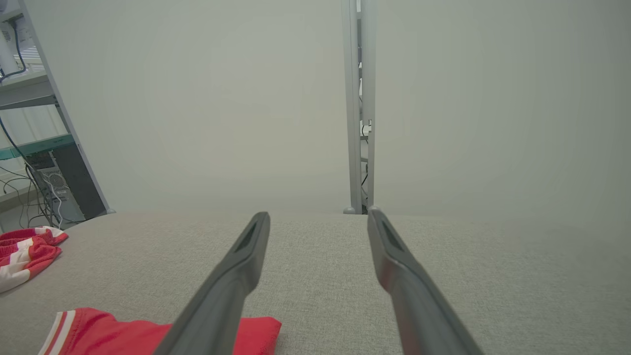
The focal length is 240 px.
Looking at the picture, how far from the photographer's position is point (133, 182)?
2.780ft

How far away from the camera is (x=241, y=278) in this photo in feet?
0.24

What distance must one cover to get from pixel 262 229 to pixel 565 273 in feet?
1.20

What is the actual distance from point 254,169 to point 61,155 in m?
1.09

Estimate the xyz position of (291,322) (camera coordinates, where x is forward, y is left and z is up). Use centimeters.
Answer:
(23.5, 2.3, -14.1)

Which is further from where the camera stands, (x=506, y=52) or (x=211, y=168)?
(x=211, y=168)

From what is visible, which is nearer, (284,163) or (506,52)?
(506,52)

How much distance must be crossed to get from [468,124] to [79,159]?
1.71 m

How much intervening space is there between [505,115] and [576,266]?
428mm

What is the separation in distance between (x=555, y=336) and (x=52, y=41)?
1.27 m

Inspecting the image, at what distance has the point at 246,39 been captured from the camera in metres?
0.65

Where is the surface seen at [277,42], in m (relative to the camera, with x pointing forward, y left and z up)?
(0.639, 0.097, 0.352)

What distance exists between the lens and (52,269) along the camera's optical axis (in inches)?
14.17

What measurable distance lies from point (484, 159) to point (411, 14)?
40.5cm

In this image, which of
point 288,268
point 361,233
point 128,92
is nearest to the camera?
point 288,268

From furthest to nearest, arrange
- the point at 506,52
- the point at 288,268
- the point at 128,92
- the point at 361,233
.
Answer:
the point at 128,92 > the point at 506,52 > the point at 361,233 > the point at 288,268

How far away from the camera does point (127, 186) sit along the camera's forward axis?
2.786 feet

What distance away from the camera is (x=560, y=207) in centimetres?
61.7

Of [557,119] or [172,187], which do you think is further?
[172,187]

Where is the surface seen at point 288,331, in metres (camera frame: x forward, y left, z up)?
(0.227, 0.025, -0.145)

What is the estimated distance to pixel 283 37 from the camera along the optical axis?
63.3 centimetres

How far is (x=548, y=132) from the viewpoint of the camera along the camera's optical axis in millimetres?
570

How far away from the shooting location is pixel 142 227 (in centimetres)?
48.0
